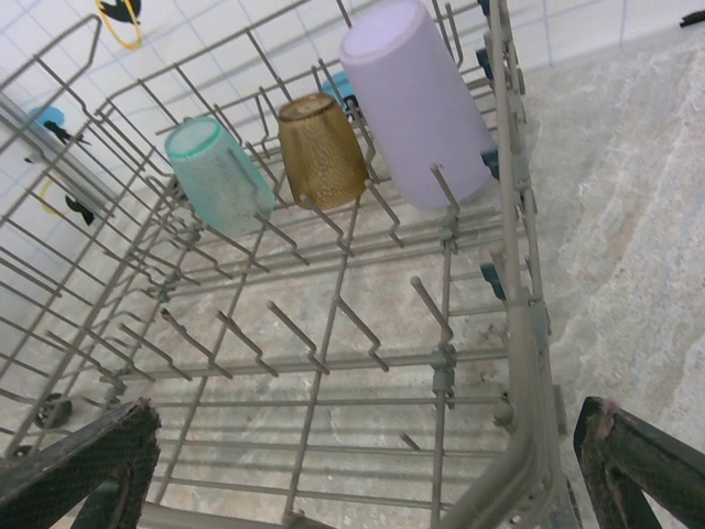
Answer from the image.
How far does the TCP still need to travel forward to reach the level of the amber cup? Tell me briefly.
Approximately 28.2 cm.
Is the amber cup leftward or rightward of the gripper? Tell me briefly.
The amber cup? left.
